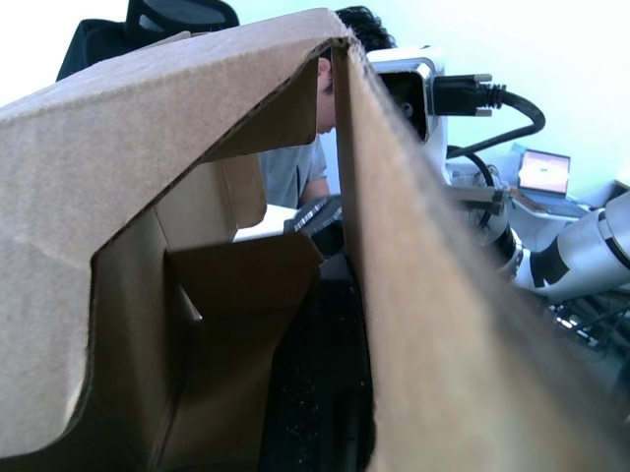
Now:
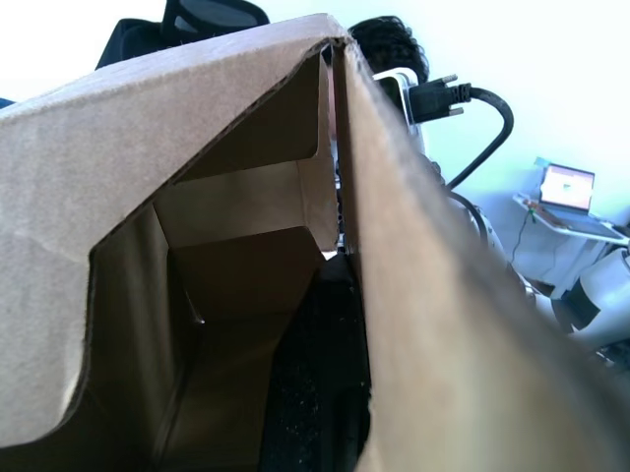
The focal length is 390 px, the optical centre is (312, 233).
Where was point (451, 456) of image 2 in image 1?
out of view
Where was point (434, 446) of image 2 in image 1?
out of view
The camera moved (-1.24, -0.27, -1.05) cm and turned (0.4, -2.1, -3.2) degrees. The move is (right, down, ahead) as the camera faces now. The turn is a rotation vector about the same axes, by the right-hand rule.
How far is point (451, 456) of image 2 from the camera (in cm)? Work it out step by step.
In image 1: out of view, so can't triangulate
Estimated depth ≈ 4.3 cm
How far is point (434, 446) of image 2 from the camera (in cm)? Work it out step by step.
In image 1: out of view, so can't triangulate
Estimated depth ≈ 4.6 cm
